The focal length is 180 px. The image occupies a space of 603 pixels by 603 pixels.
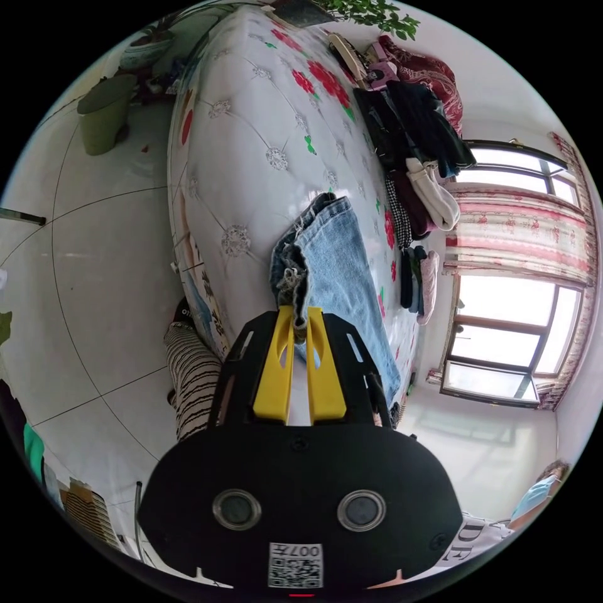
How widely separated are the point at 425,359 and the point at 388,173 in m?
2.212

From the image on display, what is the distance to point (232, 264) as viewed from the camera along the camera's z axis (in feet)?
0.590

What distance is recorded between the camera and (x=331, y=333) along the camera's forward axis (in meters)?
0.098

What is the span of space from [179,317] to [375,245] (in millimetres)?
858

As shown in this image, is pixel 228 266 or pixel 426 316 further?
pixel 426 316

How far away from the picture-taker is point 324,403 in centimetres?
6.4

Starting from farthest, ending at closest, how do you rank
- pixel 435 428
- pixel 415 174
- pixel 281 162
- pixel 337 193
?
pixel 435 428, pixel 415 174, pixel 337 193, pixel 281 162

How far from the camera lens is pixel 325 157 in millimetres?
247

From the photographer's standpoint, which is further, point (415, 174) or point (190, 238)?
point (415, 174)

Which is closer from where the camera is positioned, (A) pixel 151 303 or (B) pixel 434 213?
(B) pixel 434 213

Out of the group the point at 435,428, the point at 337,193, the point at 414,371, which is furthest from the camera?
the point at 414,371

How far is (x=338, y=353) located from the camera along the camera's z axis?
0.282ft

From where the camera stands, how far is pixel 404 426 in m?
1.591

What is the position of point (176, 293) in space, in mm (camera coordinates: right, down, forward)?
(-600, -59, 706)

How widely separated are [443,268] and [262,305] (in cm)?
191.5

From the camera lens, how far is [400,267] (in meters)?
0.690

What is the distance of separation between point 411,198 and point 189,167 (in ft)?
2.096

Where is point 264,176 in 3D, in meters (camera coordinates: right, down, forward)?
(-0.044, -0.145, 0.165)

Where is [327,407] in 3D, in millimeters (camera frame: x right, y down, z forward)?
(9, 40, 62)

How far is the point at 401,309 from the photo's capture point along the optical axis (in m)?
0.774

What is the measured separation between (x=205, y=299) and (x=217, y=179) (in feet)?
0.773

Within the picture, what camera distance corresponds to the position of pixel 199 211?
7.08 inches

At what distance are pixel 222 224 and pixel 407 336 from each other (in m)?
1.238
